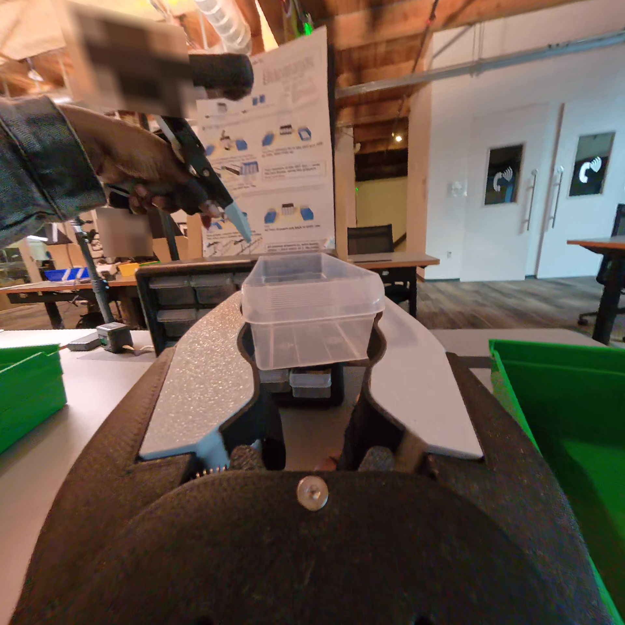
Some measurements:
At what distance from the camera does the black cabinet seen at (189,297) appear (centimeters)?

It's about 35.6cm away.

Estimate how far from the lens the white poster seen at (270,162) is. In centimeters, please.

Close to 51.4cm.

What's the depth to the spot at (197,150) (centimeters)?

The depth is 24.2cm.

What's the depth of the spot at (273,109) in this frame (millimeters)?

Maybe 510mm.

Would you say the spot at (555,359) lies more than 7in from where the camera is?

Yes.

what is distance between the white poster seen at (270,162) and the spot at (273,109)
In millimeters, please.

That's roughly 101mm.

